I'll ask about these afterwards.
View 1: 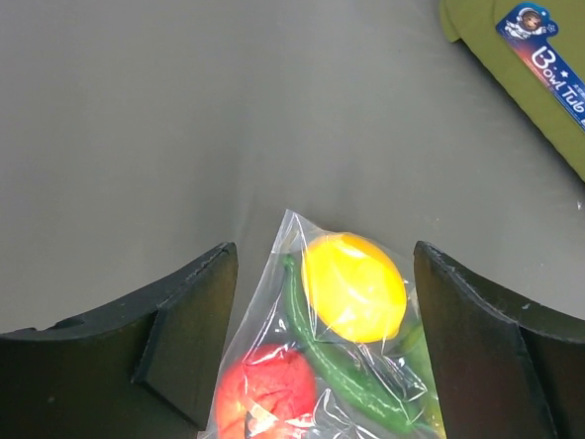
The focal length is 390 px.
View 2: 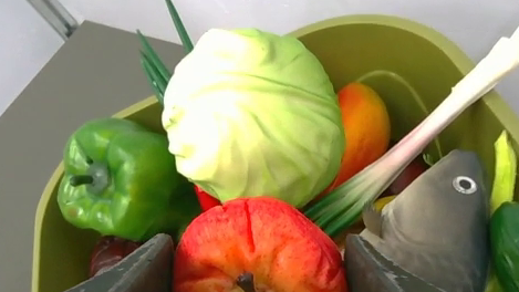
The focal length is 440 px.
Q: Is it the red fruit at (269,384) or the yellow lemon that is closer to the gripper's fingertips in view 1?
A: yellow lemon
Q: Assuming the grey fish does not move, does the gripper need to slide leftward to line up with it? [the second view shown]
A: no
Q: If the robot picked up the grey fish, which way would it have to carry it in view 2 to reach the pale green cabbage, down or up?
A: up
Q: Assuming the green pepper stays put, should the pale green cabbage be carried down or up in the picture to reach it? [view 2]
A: down
